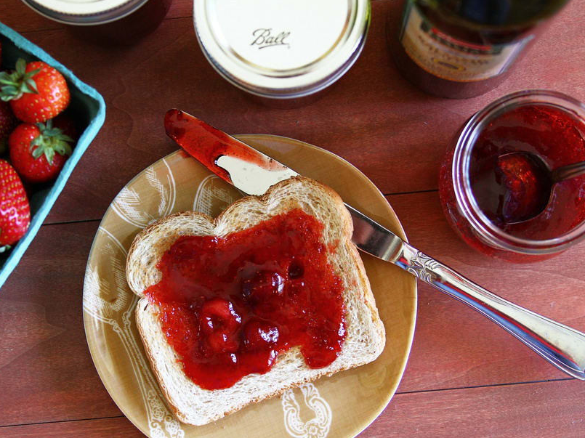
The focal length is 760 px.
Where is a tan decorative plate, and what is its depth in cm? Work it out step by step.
Location: (270, 418)
Edges: (113, 203), (362, 429)
Span in pixels = √((362 − 113)² + (429 − 203)²) = 336 px
True span ≈ 16.3 cm
Distance from the camera = focal length × true span / span in pixels = 760 × 16.3 / 336 = 36.9 cm
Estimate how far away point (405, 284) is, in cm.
36.5
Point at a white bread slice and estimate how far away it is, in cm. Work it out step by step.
Location: (287, 362)
Edges: (149, 357), (352, 243)
Span in pixels = √((352 − 149)² + (357 − 243)²) = 233 px
True span ≈ 11.2 cm
Distance from the camera = focal length × true span / span in pixels = 760 × 11.2 / 233 = 36.5 cm
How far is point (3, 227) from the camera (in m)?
0.327
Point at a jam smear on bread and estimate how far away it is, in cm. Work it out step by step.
Location: (250, 299)
Edges: (162, 322), (339, 278)
Span in pixels = √((339 − 162)² + (322 − 278)²) = 182 px
True span ≈ 8.7 cm
Distance from the camera = focal length × true span / span in pixels = 760 × 8.7 / 182 = 36.3 cm
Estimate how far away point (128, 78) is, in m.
0.386
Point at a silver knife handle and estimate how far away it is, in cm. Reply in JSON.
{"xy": [516, 319], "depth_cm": 35.4}
